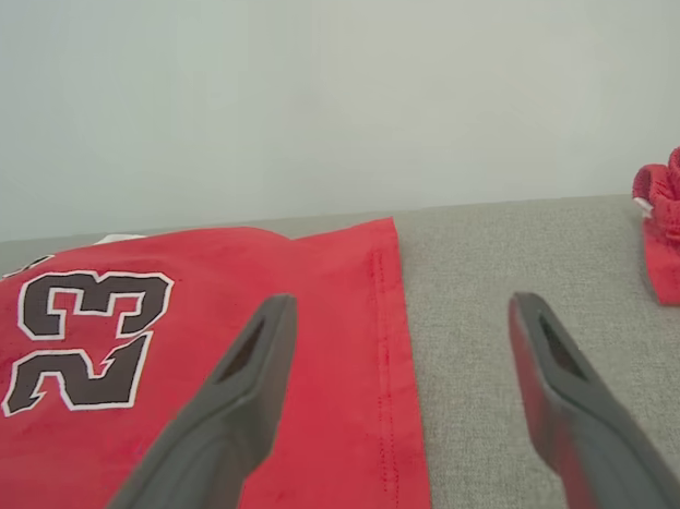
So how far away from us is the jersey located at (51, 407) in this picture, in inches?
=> 10.5 in
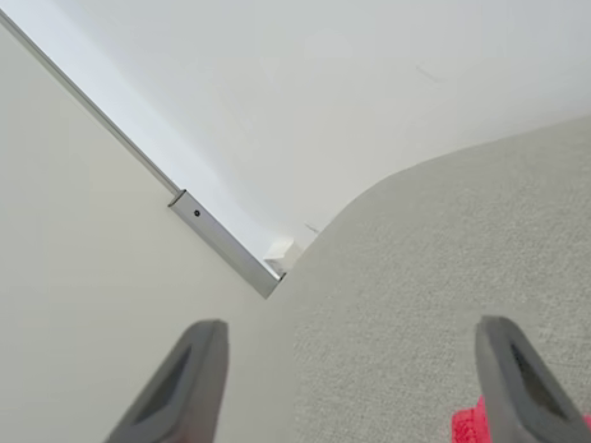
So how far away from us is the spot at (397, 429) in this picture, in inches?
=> 10.4 in
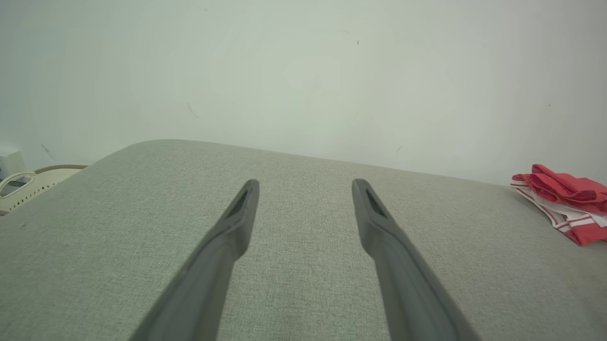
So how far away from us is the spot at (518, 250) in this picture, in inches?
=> 10.9 in
